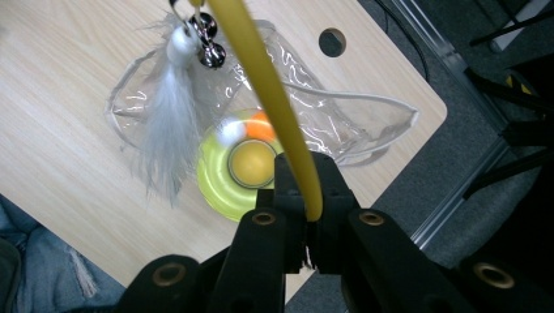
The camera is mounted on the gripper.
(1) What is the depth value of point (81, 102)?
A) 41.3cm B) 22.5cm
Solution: A) 41.3cm
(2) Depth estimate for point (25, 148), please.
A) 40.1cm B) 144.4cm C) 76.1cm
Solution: A) 40.1cm
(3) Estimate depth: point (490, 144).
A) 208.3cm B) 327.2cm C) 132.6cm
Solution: C) 132.6cm
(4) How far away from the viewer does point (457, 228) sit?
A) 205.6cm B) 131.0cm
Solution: B) 131.0cm
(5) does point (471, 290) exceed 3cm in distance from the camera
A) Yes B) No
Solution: A) Yes
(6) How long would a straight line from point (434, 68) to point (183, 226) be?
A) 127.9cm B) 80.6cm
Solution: A) 127.9cm
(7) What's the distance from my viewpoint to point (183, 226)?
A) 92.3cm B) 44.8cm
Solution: B) 44.8cm
